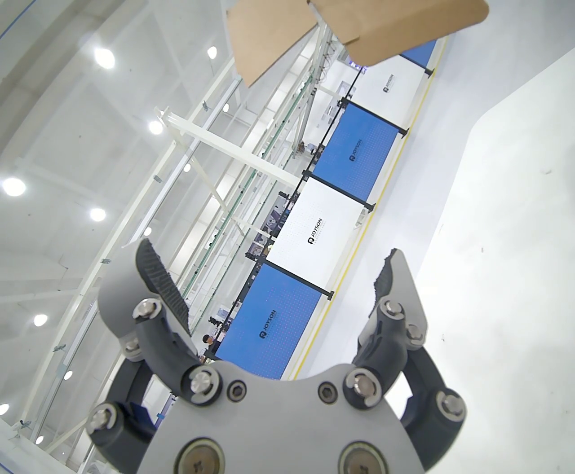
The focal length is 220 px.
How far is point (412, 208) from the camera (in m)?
2.05
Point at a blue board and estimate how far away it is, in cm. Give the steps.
Location: (260, 341)
Endpoints: (240, 309), (299, 339)
Size in pixels = √((299 - 240)² + (339 - 309)²) = 66 px
True size ≈ 85.7 cm
Depth = focal length · true size / size in pixels = 220 · 85.7 / 66 = 285.7 cm
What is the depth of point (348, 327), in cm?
204.4
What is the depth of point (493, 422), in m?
0.22
